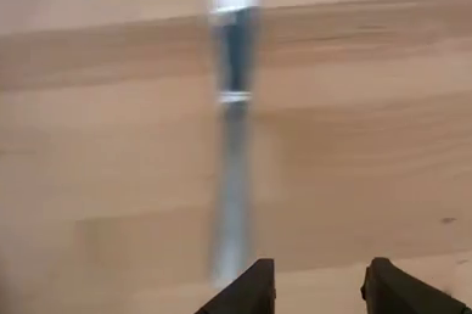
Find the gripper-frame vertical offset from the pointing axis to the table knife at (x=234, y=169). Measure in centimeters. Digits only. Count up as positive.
0.4
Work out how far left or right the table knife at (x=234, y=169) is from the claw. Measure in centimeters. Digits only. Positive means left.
3.4
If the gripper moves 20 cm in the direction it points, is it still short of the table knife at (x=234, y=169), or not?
no
